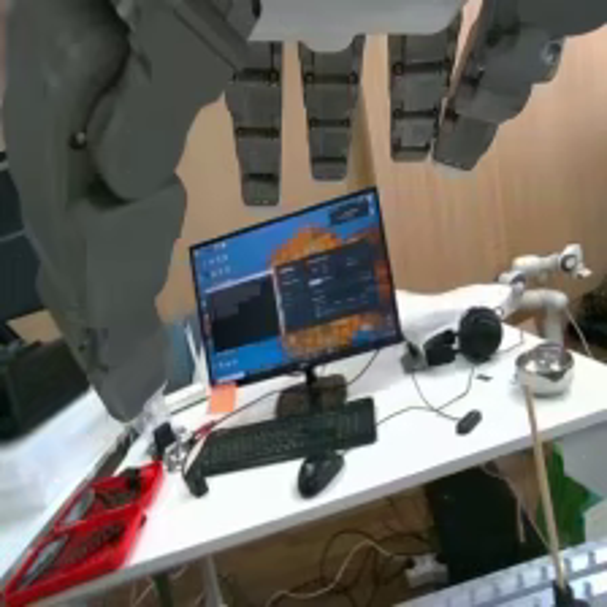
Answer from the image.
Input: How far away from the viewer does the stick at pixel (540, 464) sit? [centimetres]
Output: 28.7cm
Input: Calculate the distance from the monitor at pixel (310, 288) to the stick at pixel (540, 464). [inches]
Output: 29.9in
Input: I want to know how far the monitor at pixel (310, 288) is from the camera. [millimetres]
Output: 1016mm
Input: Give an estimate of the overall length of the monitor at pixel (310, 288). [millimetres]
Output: 539mm
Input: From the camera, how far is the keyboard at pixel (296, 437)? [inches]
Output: 33.8in
